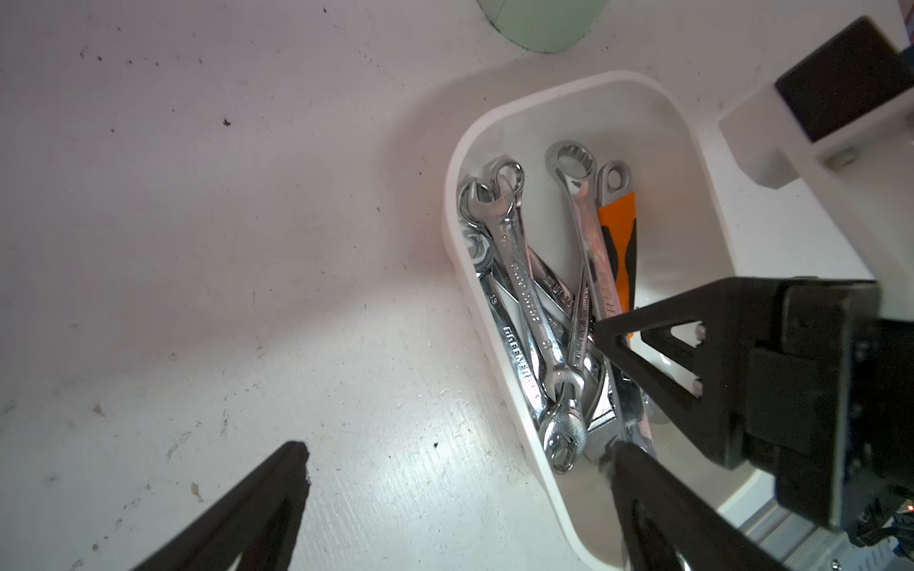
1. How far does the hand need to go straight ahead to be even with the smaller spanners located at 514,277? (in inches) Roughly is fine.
5 in.
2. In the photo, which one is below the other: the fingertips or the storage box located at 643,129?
The fingertips.
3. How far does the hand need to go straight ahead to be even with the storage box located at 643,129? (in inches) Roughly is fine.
7 in.
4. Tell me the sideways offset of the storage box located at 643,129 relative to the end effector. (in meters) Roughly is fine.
Right 0.12 m.
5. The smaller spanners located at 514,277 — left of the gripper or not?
No.
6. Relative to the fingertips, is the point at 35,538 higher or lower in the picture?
Lower.
